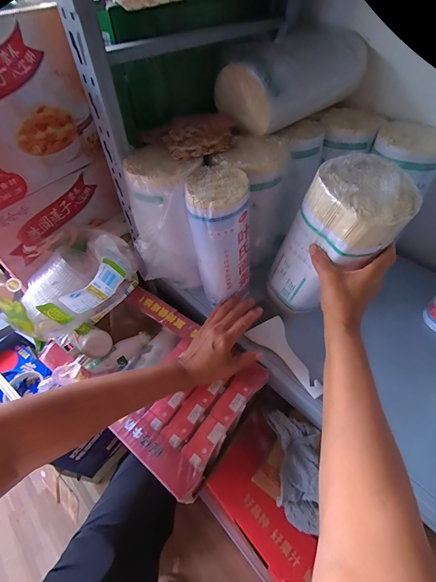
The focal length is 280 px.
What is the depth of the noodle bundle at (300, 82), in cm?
46.7
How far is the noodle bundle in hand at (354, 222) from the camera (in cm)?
41.3
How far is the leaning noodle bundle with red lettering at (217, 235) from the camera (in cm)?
43.6
